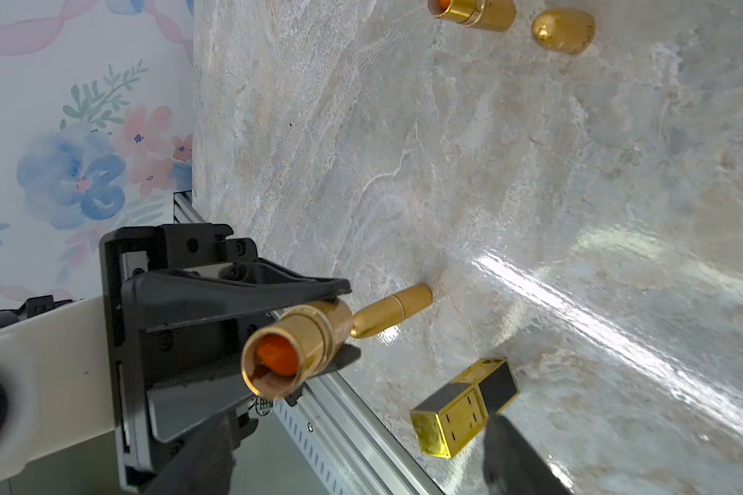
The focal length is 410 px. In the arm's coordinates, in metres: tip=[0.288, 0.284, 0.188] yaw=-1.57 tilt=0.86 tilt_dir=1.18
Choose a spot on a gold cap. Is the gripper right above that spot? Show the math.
Gold cap: at (562, 26)
Spot straight below the gripper: (616, 264)
Offset right in the image ~ -0.022 m
Offset up in the image ~ 0.108 m
Image right, in the arm's axes = (cos(yaw), sin(yaw)) = (cos(-1.57), sin(-1.57)) = (0.001, -1.000)
Image up, in the arm's axes = (-sin(yaw), cos(yaw)) = (1.000, 0.001)
Move = offset right * image right + offset up * image up = -0.022 * (0.001, -1.000) + 0.108 * (1.000, 0.001) = (0.108, 0.022) m
Goal = tip + move = (0.288, 0.284) + (0.108, 0.022) = (0.396, 0.306) m
Distance to move = sqrt(0.108**2 + 0.022**2) = 0.110 m
Lined up (within 0.02 m)? 0.110 >= 0.02, so no
